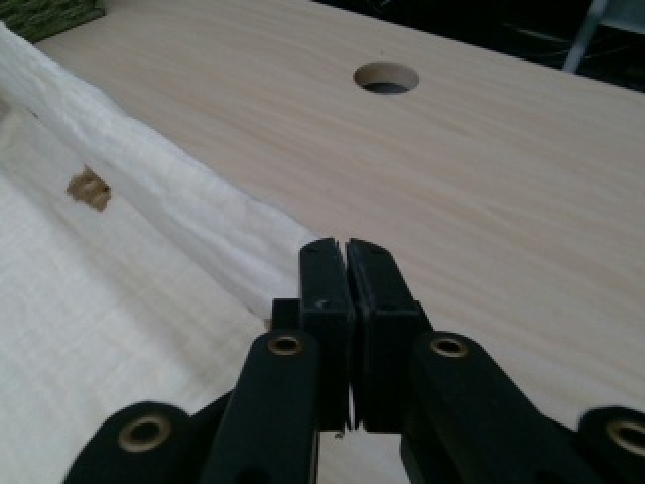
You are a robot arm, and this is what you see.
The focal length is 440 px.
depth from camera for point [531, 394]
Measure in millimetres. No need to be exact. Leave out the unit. 177
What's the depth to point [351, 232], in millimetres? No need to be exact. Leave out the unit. 232
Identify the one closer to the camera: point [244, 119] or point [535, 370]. point [535, 370]
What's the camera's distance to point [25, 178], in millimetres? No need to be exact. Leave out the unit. 259
